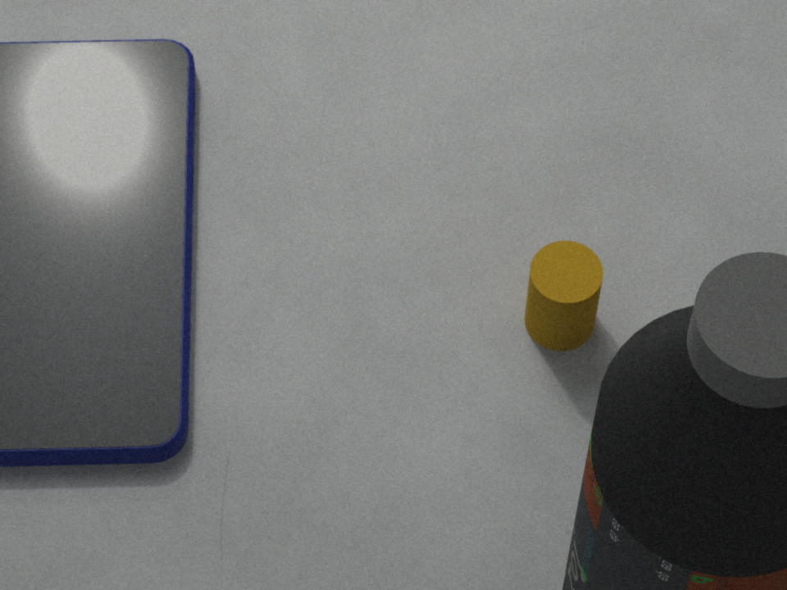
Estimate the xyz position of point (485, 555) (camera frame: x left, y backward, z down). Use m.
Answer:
(-0.025, -0.587, 0.071)

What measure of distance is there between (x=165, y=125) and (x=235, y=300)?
6.1cm

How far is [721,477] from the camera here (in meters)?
0.46

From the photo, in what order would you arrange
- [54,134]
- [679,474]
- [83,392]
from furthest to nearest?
[54,134]
[83,392]
[679,474]

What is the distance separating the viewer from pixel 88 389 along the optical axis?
60.3cm

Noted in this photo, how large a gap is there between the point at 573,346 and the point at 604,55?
10.6 cm

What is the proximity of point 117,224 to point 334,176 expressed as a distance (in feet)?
0.22

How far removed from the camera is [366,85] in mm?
667

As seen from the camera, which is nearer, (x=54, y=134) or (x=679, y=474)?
(x=679, y=474)

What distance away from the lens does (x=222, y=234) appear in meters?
0.64

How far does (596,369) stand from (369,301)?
0.07m

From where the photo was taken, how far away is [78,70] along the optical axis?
659 mm

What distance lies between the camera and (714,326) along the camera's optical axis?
17.44 inches

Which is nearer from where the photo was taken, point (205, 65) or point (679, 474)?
point (679, 474)

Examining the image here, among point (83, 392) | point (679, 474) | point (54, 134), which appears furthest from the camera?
point (54, 134)

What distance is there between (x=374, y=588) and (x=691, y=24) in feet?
0.70

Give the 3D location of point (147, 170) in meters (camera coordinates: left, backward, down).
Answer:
(0.073, -0.641, -0.037)

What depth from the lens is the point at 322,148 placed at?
0.66 meters

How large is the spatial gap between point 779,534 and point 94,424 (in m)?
0.21

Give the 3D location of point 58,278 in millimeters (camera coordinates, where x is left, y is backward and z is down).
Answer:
(96, -622, -5)

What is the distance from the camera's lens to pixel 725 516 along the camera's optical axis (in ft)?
1.53

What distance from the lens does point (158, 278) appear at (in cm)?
62.2
